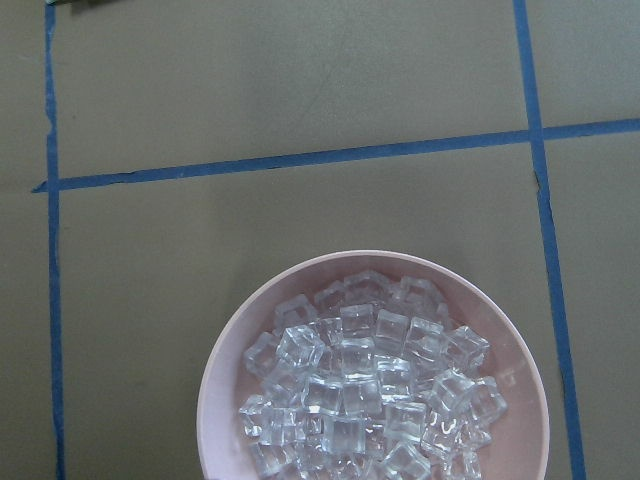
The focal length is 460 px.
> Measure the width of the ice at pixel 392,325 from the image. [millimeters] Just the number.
19
